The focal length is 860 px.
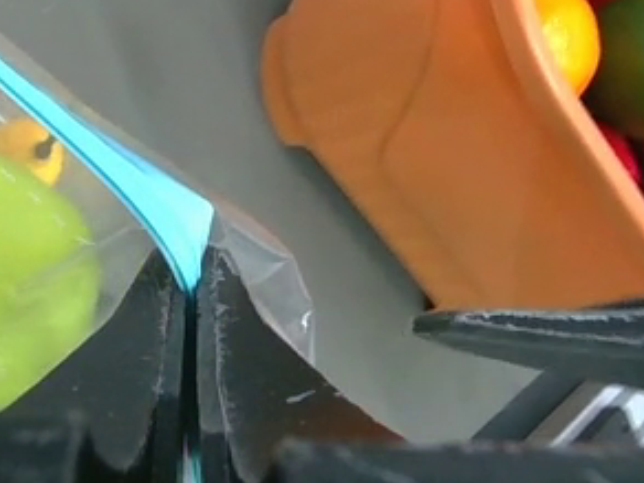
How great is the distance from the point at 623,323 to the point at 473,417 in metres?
0.36

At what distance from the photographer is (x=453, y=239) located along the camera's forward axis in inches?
16.62

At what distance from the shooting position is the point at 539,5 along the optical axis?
0.34 m

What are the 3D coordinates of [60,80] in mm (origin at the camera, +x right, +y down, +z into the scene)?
(-114, -70, 360)

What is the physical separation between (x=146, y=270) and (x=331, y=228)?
33.4cm

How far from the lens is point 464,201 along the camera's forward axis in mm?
392

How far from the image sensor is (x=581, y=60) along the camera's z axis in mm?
352

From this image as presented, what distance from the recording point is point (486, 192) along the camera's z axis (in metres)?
0.38

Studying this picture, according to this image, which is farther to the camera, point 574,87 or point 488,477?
point 574,87

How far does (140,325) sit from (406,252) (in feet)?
1.17

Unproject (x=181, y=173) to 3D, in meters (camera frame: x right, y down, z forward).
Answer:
(-0.066, -0.032, 0.401)

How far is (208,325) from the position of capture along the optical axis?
109mm

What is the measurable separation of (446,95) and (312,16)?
0.09 m

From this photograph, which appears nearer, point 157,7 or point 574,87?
point 574,87

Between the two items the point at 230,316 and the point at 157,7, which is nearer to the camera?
the point at 230,316

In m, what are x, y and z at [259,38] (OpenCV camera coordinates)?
(-0.033, -0.105, 0.441)

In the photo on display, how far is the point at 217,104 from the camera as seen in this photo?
1.374ft

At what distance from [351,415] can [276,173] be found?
36.1cm

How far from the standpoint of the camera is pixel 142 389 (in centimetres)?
8.7

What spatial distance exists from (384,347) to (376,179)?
4.30 inches

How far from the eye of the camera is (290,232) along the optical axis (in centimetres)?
44.4

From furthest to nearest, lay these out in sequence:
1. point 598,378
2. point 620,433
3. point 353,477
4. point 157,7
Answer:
point 620,433 > point 157,7 > point 598,378 > point 353,477

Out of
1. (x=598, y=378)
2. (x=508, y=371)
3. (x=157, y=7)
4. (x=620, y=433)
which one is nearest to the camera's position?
(x=598, y=378)
